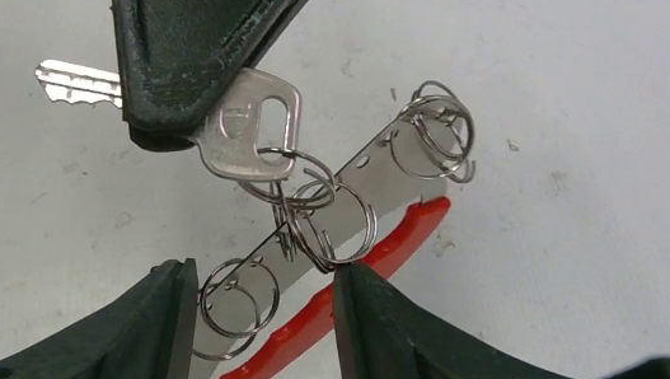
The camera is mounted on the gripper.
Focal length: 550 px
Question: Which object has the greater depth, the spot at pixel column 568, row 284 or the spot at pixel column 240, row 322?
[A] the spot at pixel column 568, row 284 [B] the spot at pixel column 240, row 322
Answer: [A] the spot at pixel column 568, row 284

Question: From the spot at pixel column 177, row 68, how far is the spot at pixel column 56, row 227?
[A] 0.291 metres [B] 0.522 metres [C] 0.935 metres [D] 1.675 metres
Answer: [A] 0.291 metres

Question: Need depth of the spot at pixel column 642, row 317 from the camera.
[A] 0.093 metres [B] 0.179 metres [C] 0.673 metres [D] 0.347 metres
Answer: [D] 0.347 metres

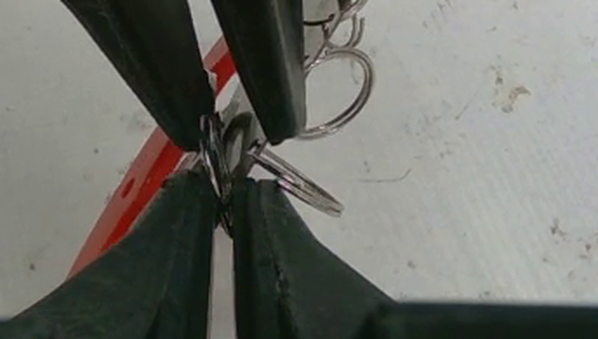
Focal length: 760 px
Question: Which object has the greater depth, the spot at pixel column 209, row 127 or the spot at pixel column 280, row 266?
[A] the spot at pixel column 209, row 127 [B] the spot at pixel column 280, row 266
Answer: [A] the spot at pixel column 209, row 127

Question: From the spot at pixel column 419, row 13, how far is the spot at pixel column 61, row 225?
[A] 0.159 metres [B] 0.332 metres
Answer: [A] 0.159 metres

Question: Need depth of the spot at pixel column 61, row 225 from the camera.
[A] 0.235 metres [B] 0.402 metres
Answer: [A] 0.235 metres

